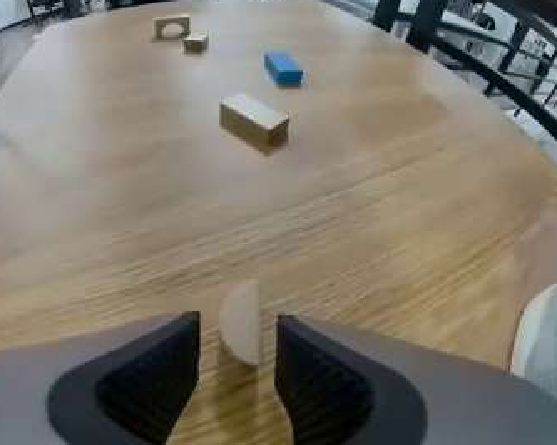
Question: Checking: how far is pixel <462, 265> from my camera right now?
Answer: 176 millimetres.

Question: Depth to the small half-round wooden block at <238, 327>, please.
Answer: 113 millimetres.

Question: Guess how far pixel <76, 308> is from the lens.
Answer: 114 millimetres.

